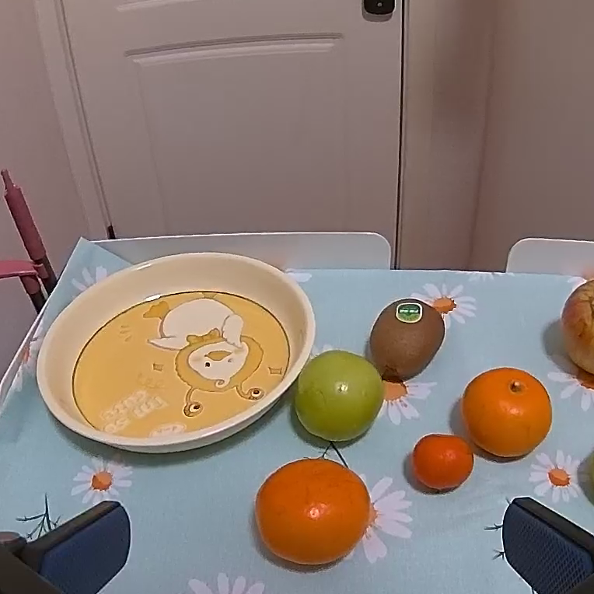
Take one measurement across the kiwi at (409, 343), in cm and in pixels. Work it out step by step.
Real span ≈ 4.7 cm
Opposite edges: (376, 319), (431, 359)
Apparent span = √((431 - 376)² + (359 - 319)²) = 68 px
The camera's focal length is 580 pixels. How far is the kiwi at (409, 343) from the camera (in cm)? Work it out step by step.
Distance = focal length × real span / apparent span = 580 × 4.7 / 68 = 40.1 cm
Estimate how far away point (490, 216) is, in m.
1.24
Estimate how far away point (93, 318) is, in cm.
43.8
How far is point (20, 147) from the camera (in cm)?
106.5
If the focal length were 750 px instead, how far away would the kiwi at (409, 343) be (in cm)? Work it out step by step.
Distance = focal length × real span / apparent span = 750 × 4.7 / 68 = 51.8 cm
